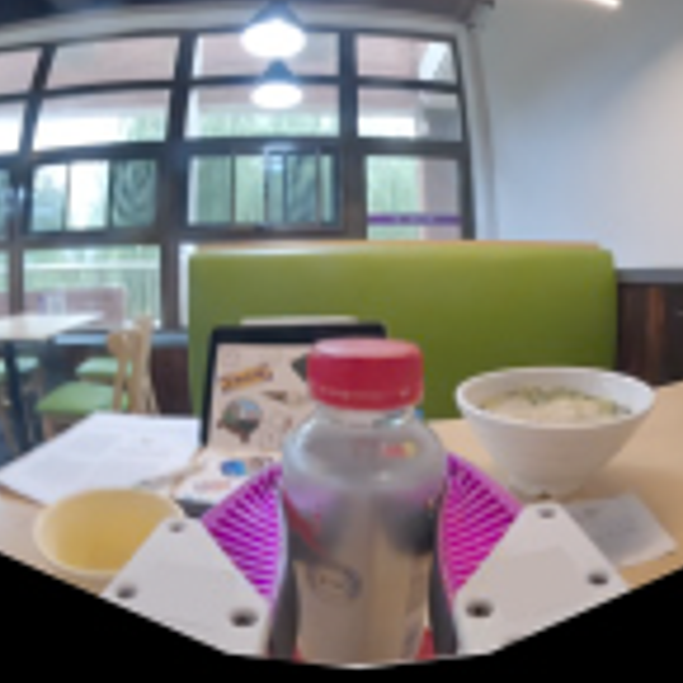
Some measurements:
which nearer pixel column 204, row 289 vs pixel column 525, row 25: Pixel column 204, row 289
pixel column 473, row 350 range from camera: 43.5 inches
pixel column 228, row 317 depth (from camera): 43.7 inches
distant one of pixel column 492, row 317, pixel column 16, row 393: Pixel column 16, row 393
camera-to-pixel column 91, row 341 distance: 103.8 inches
spatial distance pixel column 228, row 317 to pixel column 16, row 393: 66.2 inches
